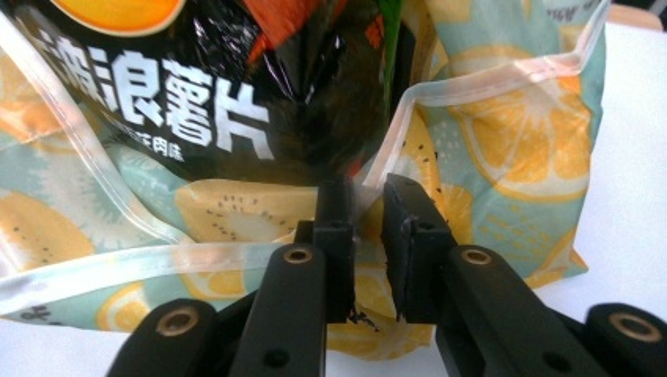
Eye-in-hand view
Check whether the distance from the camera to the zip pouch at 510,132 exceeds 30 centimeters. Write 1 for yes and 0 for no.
0

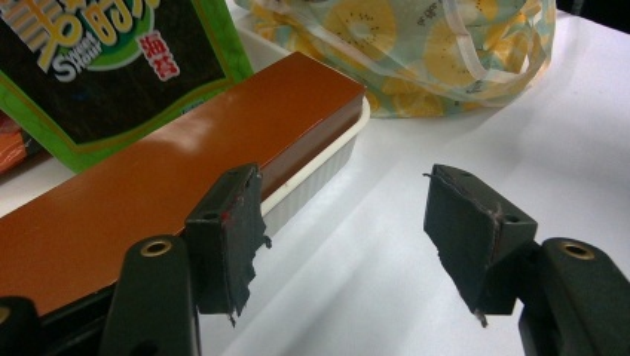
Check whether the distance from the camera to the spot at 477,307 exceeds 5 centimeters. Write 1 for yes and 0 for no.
1

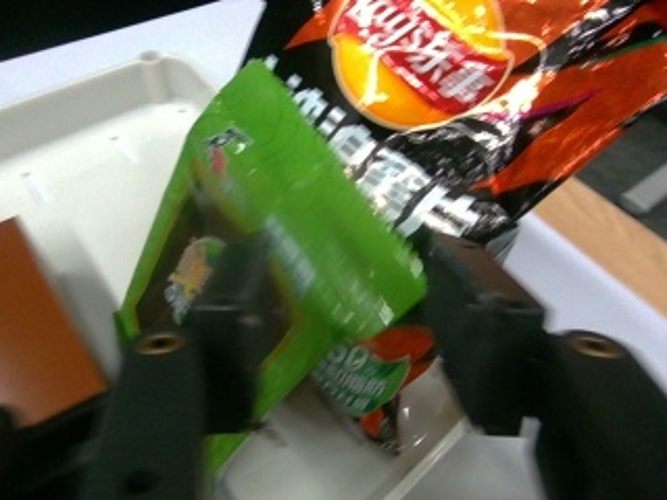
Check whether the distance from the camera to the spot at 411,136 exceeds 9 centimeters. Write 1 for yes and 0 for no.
1

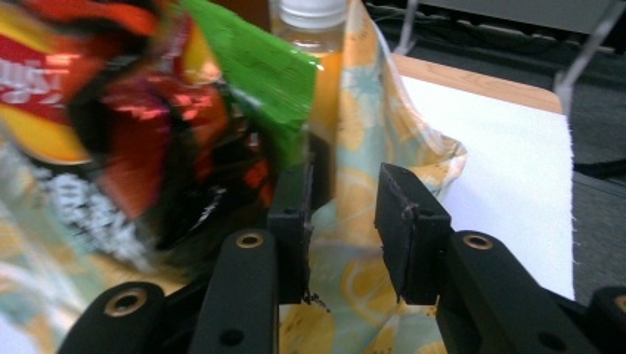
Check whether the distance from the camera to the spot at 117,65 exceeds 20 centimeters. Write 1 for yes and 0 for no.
0

